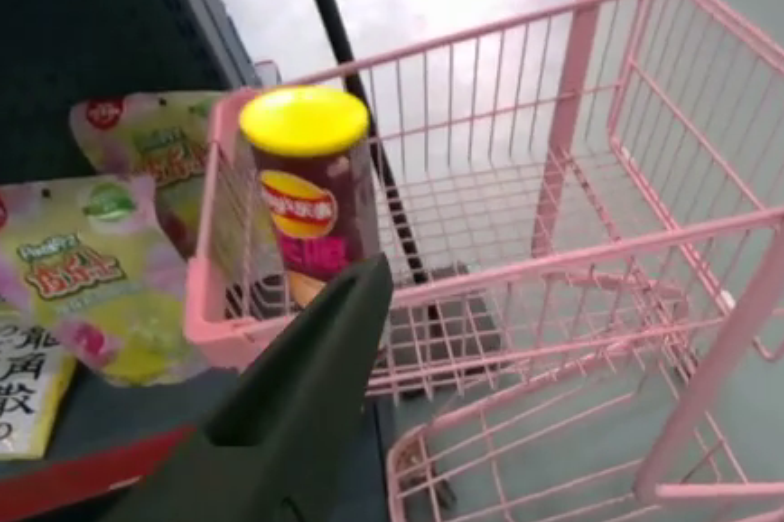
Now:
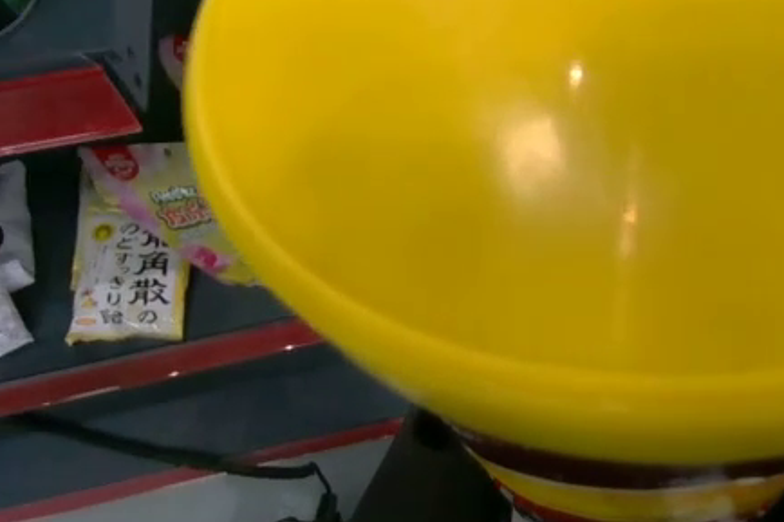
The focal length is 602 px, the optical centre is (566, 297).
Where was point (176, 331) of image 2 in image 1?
[36, 449]
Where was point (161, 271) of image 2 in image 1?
[32, 375]
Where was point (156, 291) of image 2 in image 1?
[19, 399]
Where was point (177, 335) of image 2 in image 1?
[37, 453]
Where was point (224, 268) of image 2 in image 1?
[114, 356]
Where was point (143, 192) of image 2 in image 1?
[10, 247]
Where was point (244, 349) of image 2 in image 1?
[129, 469]
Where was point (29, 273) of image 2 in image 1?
out of view
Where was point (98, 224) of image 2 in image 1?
out of view
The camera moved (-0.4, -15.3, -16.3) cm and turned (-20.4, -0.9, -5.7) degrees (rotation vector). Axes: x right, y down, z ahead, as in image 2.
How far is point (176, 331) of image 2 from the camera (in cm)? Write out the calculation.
Match in image 1: (36, 449)
Lens distortion: small
Corrected for the turn = (36, 449) rotated by (20.4, 0.9, 5.7) degrees = (56, 179)
Shift in y = 179 - 331 = -152 px
Pixels from centre = 179 - 297 = -118 px
Depth = (focal length * move down - pixels from centre * move ahead) / shift = (602 * (-15.3) - (-118) * (-16.3)) / (-152) = (-9210.6 - 1923.4) / (-152) = -11134 / (-152) = 73.2 cm
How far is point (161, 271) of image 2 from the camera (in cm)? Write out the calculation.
Match in image 1: (32, 375)
Lens distortion: small
Corrected for the turn = (32, 375) rotated by (20.4, 0.9, 5.7) degrees = (37, 104)
Shift in y = 104 - 271 = -167 px
Pixels from centre = 104 - 297 = -193 px
Depth = (focal length * move down - pixels from centre * move ahead) / shift = (602 * (-15.3) - (-193) * (-16.3)) / (-167) = (-9210.6 - 3145.9) / (-167) = -12356.5 / (-167) = 74.0 cm
